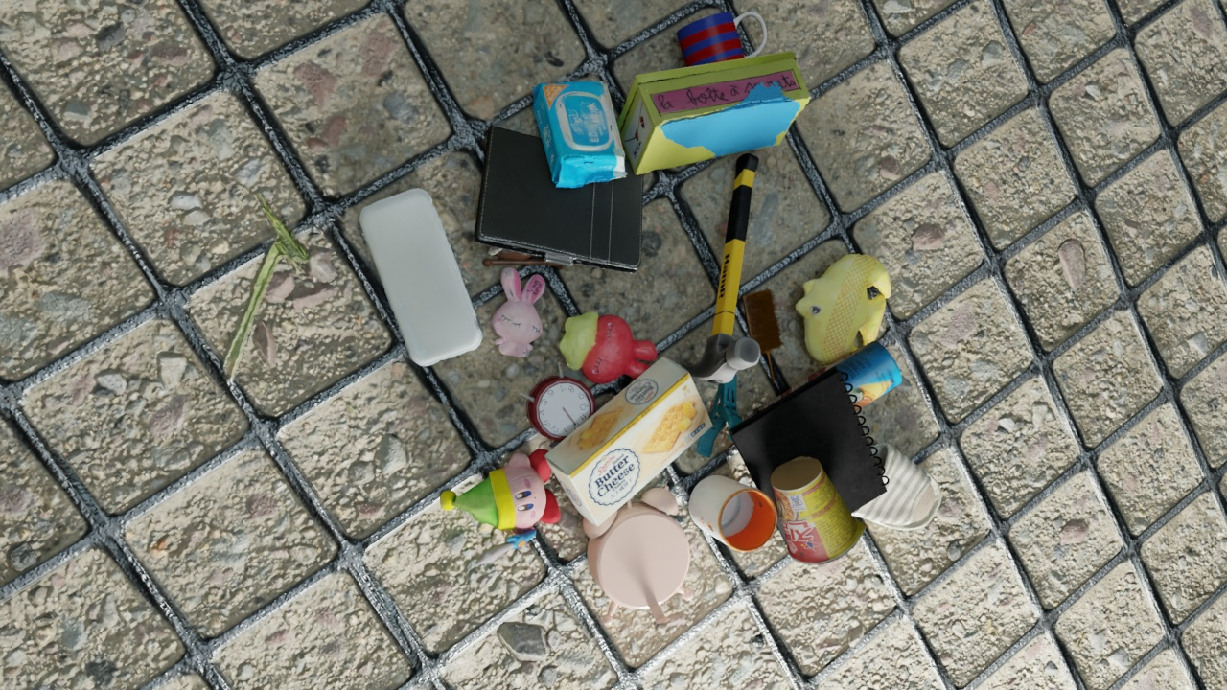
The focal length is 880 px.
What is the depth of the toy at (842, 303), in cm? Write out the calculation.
Endpoints: (803, 330), (890, 280)
True size ≈ 14.0 cm
Size in the image = sqrt((890 - 803)^2 + (330 - 280)^2) = 100 px
Distance = focal length * true size / size in the image = 880 * 14.0 / 100 = 123.2 cm
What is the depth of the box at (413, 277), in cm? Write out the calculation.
Endpoints: (390, 196), (451, 358)
True size ≈ 20.9 cm
Size in the image = sqrt((451 - 390)^2 + (358 - 196)^2) = 173 px
Distance = focal length * true size / size in the image = 880 * 20.9 / 173 = 106.3 cm
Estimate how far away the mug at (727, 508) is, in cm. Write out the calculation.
Endpoints: (693, 489), (772, 534)
True size ≈ 12.1 cm
Size in the image = sqrt((772 - 693)^2 + (534 - 489)^2) = 91 px
Distance = focal length * true size / size in the image = 880 * 12.1 / 91 = 117.0 cm
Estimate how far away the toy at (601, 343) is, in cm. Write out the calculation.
Endpoints: (558, 347), (655, 347)
True size ≈ 12.6 cm
Size in the image = 655 - 558 = 97 px
Distance = focal length * true size / size in the image = 880 * 12.6 / 97 = 114.3 cm
